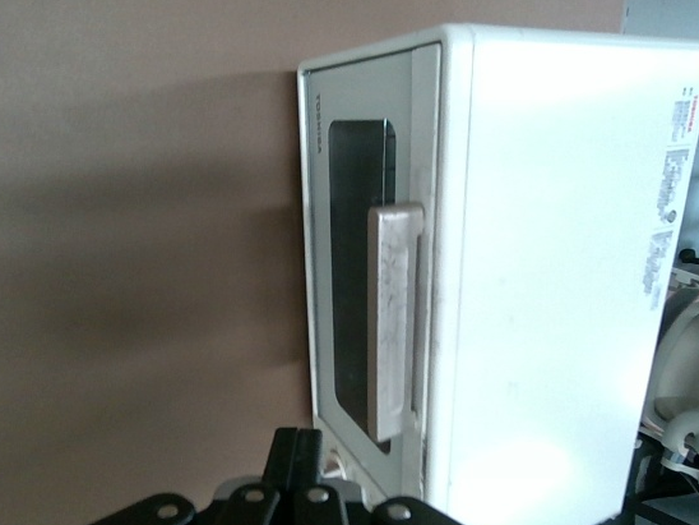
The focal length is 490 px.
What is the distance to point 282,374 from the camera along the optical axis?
0.460 metres

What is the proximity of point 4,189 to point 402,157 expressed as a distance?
0.871ft

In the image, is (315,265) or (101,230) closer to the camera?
(101,230)

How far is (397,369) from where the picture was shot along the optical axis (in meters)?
0.270

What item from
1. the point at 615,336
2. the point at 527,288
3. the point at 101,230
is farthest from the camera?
the point at 101,230

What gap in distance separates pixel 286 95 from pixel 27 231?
8.52 inches

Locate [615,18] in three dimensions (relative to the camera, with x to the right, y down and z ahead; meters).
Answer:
(0.290, -0.266, 0.550)

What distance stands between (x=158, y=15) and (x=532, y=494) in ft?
1.385

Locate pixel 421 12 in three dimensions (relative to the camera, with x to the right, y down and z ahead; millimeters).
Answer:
(63, -218, 436)

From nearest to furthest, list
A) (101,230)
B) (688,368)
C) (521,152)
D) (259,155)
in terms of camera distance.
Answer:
1. (521,152)
2. (101,230)
3. (259,155)
4. (688,368)

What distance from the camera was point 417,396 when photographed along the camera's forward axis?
0.278m

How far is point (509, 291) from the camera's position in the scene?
10.72 inches

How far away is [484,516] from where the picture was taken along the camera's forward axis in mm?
318

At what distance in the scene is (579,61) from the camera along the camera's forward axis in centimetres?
25.3

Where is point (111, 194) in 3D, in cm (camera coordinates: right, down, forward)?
(-17.3, -4.9, 35.4)

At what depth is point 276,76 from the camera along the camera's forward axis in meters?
0.391

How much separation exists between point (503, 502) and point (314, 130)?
0.290 m

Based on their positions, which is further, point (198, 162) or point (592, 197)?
point (198, 162)

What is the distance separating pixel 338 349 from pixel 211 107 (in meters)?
0.209

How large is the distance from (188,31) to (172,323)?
22.2 cm

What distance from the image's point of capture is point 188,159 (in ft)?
1.225

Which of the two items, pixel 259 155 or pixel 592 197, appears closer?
pixel 592 197

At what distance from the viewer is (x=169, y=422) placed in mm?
416
